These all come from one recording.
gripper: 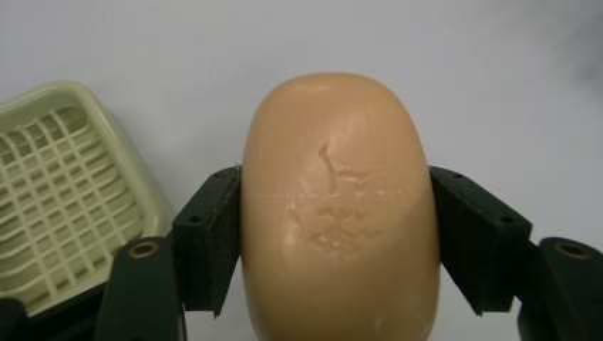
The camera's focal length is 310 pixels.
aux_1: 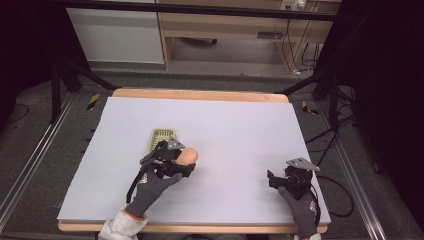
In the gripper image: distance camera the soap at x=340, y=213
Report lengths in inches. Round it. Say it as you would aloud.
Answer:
Three inches
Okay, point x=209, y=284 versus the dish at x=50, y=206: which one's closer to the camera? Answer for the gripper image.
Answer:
Point x=209, y=284
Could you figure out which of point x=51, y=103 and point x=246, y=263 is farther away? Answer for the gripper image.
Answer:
Point x=51, y=103
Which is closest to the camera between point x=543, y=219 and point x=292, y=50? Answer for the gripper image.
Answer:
Point x=543, y=219
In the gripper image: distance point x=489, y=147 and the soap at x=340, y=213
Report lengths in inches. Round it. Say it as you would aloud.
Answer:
Seven inches
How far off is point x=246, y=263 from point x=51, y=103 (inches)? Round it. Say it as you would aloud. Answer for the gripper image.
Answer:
Seven inches
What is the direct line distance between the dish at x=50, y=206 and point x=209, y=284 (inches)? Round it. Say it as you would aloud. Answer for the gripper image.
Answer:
Six inches
